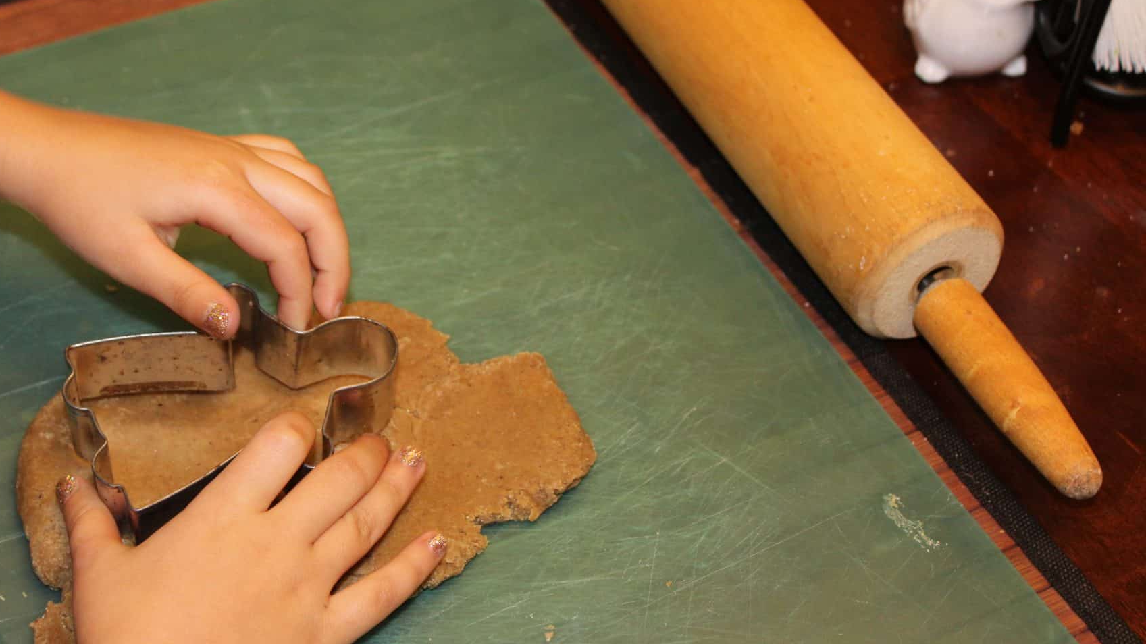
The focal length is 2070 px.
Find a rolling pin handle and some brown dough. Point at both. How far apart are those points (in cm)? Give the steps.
Rolling pin handle: pixel (1004, 383), depth ≈ 63.7 cm
Brown dough: pixel (437, 414), depth ≈ 64.8 cm
Difference across the image ≈ 17.5 cm
Depth difference = 64.8 - 63.7 = 1.1 cm
Total distance = √(difference across the image² + depth difference²) = √(17.5² + 1.1²) = 17.5 cm
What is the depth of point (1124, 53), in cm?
73.0
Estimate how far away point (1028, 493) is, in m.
0.65
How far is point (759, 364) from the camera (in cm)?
67.5
